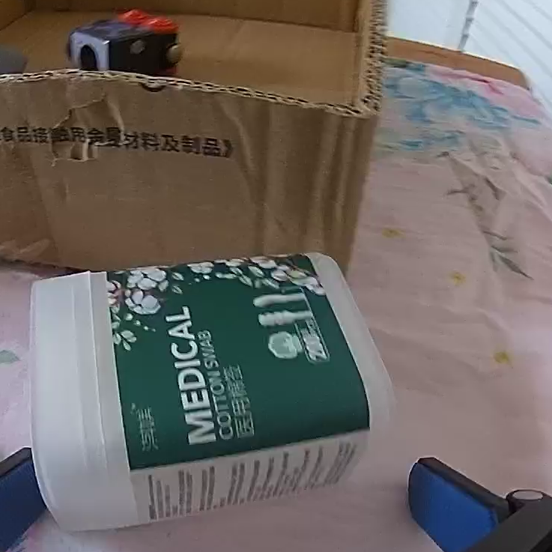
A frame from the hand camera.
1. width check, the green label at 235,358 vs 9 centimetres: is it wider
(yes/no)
No
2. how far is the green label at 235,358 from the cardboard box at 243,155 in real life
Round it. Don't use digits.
Five centimetres
